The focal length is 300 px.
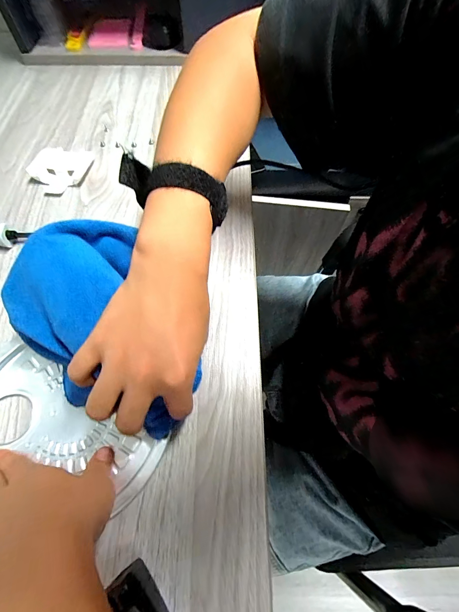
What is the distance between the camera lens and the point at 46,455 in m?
0.254

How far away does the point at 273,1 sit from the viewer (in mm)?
231

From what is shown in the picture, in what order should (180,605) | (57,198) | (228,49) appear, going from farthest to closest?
(57,198), (228,49), (180,605)

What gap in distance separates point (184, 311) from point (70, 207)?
282 millimetres

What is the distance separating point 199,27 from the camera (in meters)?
0.526

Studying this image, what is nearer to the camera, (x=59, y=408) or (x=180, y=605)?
(x=180, y=605)

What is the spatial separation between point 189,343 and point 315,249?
0.585 metres

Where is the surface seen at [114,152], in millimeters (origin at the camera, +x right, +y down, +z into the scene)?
(-169, -226, 434)

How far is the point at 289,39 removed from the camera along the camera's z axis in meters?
0.222

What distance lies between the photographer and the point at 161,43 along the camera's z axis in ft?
1.797

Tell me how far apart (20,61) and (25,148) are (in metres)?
0.243

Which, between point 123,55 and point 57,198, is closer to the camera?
point 57,198

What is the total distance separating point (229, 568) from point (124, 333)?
19.4 cm

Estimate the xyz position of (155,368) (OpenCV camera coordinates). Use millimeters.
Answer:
(-49, 41, 197)

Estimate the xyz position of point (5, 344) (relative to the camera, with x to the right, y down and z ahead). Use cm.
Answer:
(-22.1, 3.8, 29.2)

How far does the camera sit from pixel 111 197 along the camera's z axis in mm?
393

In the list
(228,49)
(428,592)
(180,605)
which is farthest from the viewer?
(428,592)

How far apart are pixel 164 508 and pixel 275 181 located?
0.547 meters

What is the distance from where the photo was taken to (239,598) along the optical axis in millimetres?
215

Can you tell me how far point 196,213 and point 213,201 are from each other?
0.022 meters

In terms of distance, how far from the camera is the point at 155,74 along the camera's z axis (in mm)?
519

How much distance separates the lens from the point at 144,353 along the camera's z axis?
198mm
